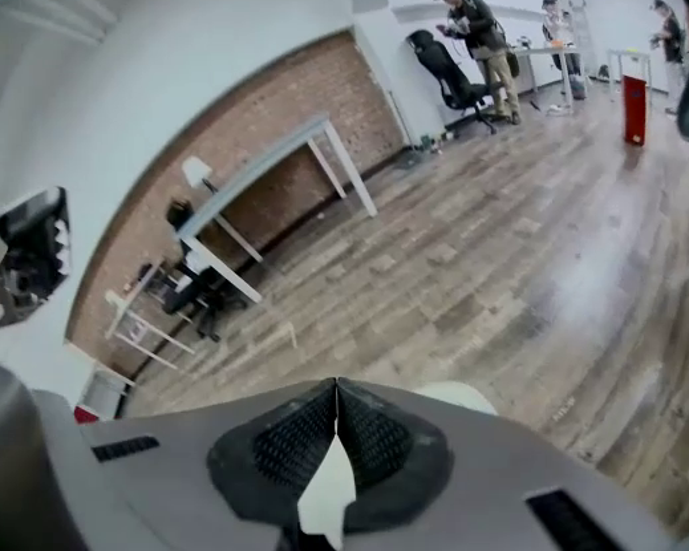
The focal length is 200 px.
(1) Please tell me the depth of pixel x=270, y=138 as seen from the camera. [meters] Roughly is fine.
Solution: 1.55
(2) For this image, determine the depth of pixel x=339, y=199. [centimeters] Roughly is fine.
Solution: 203
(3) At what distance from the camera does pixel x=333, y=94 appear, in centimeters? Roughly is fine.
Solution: 152
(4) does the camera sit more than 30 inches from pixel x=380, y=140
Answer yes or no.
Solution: Yes.
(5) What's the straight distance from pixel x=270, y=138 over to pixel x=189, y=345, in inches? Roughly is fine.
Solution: 86
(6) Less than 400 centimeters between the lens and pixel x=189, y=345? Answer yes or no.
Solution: Yes.
